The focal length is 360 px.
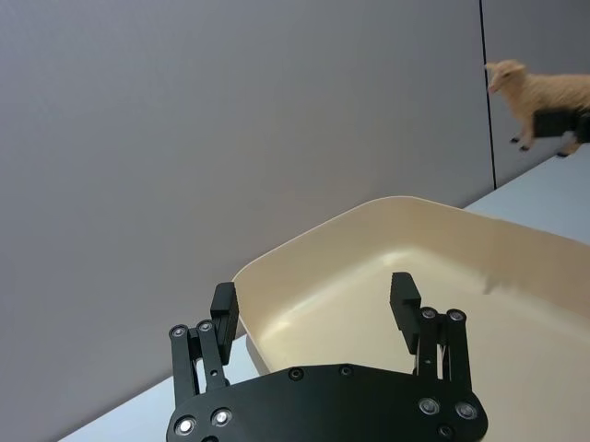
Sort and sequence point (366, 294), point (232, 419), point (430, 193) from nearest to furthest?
point (232, 419) → point (366, 294) → point (430, 193)

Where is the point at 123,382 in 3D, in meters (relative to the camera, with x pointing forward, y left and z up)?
(0.375, 0.181, -0.174)

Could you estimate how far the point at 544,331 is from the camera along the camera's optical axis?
1.015ft

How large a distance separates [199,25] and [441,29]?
29.6cm

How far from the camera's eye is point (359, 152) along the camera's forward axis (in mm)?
437

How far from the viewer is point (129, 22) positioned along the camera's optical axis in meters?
0.30

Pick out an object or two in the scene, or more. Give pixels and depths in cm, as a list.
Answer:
- cream-yellow storage box (304,243): 42.7 cm
- tan woolly sheep toy (546,92): 24.6 cm

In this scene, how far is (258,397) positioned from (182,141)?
27.8 cm

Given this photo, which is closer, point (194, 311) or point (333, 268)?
point (194, 311)

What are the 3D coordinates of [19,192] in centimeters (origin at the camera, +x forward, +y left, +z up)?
(29.5, 22.7, 1.9)

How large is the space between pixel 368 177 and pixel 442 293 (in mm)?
160

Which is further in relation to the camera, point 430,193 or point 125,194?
point 430,193

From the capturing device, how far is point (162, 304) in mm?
374

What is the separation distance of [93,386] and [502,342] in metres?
0.39

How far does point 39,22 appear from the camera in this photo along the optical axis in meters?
0.27

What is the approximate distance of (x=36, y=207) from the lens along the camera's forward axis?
0.994 feet

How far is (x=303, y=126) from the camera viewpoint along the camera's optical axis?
1.296 feet

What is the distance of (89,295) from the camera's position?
0.34 metres
